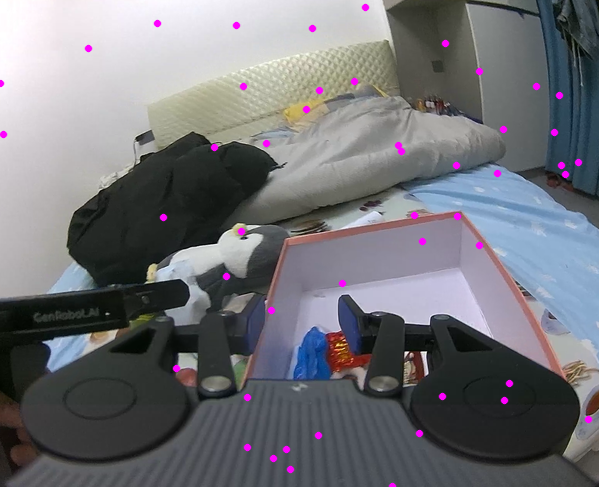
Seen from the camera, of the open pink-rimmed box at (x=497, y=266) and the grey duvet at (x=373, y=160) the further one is the grey duvet.
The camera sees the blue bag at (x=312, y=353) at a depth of 345 millimeters.
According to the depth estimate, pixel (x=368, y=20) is 1511 millimeters from the camera.
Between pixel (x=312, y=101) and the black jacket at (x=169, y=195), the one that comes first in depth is the black jacket at (x=169, y=195).
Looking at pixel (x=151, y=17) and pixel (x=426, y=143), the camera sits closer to pixel (x=426, y=143).
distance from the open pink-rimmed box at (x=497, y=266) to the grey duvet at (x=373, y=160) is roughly 485 millimeters
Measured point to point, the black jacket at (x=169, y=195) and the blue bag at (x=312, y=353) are 561 millimeters apart.
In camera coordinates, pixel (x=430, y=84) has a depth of 1682 millimeters.
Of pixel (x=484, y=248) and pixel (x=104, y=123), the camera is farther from pixel (x=104, y=123).
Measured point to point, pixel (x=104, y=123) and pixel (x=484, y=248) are 2564 millimeters apart.
